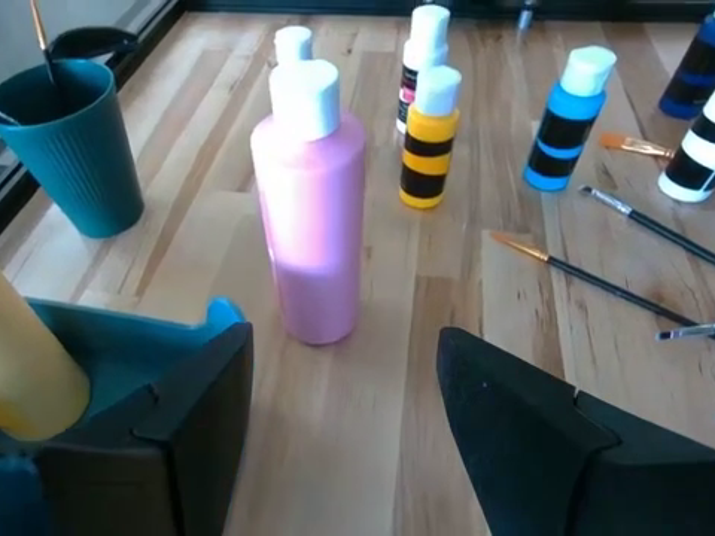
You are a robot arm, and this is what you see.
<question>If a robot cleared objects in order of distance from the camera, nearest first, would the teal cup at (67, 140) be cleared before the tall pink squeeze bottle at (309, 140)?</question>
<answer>no</answer>
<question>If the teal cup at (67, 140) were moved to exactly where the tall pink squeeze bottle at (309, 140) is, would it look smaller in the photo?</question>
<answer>no</answer>
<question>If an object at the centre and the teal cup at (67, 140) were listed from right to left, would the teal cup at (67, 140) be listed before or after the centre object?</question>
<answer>after</answer>
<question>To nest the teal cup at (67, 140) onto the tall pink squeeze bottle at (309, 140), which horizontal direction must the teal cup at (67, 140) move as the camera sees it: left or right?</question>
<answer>right</answer>
